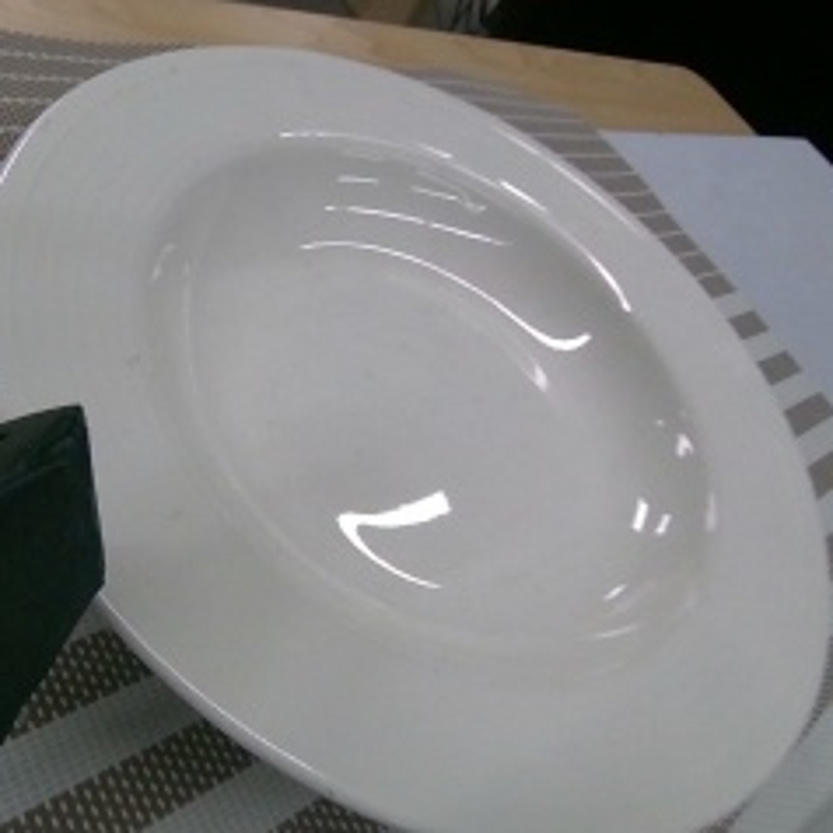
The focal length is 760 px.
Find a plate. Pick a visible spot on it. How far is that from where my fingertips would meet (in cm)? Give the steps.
Where the fingertips would meet: at (460, 463), depth ≈ 11.2 cm
Plate: at (467, 544), depth ≈ 18.5 cm
Forward = object depth - fingertip depth = 18.5 - 11.2 = 7.3 cm
Right of the fingertips ≈ 0.9 cm
Down from the fingertips ≈ 2.4 cm
Distance = √(forward² + right² + down²) = √(7.3² + 0.9² + 2.4²) = 7.7 cm
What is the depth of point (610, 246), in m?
0.244
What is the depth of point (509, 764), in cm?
12.7
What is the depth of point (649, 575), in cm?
18.8
